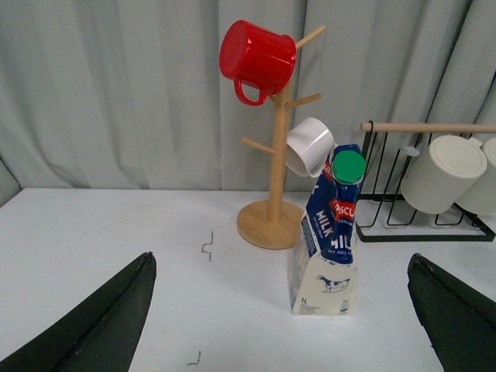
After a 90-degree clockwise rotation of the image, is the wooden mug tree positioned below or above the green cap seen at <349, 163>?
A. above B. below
A. above
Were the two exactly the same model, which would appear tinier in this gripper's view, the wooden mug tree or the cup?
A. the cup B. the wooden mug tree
B. the wooden mug tree
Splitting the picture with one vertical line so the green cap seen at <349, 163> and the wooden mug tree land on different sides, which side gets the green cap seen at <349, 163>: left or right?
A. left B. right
B. right
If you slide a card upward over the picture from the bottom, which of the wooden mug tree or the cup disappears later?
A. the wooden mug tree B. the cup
B. the cup
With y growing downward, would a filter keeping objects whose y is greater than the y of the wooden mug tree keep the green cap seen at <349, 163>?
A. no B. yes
A. no
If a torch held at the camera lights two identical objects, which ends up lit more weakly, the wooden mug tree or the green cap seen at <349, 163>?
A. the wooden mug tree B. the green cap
A. the wooden mug tree
